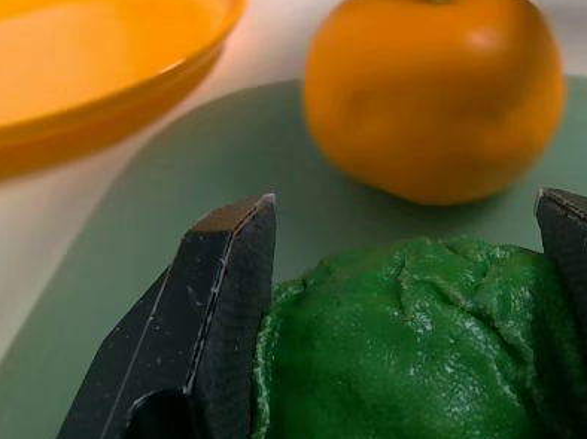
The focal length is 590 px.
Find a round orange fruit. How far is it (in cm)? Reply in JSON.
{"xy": [434, 84], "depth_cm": 14.8}
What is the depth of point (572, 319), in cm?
8.4
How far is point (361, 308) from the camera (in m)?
0.082
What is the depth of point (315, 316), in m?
0.083
